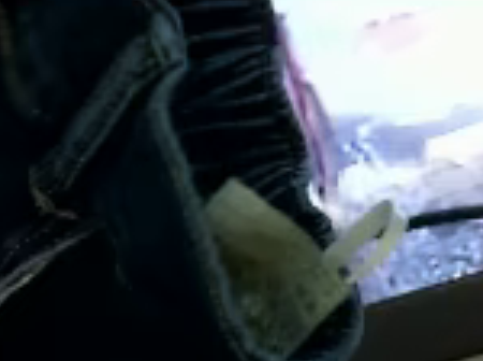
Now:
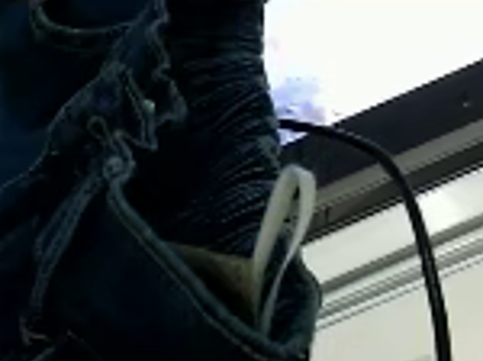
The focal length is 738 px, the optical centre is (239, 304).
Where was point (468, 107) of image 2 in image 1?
out of view
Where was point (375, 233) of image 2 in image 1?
out of view
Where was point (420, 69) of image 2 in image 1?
out of view
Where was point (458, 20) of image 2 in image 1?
out of view
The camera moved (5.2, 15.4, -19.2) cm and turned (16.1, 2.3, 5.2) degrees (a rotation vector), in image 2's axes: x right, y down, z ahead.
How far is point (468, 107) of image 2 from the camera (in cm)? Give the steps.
In image 1: out of view, so can't triangulate
Depth by eye ≈ 44.7 cm
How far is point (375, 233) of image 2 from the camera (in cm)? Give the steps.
In image 1: out of view, so can't triangulate
Depth by eye ≈ 45.8 cm
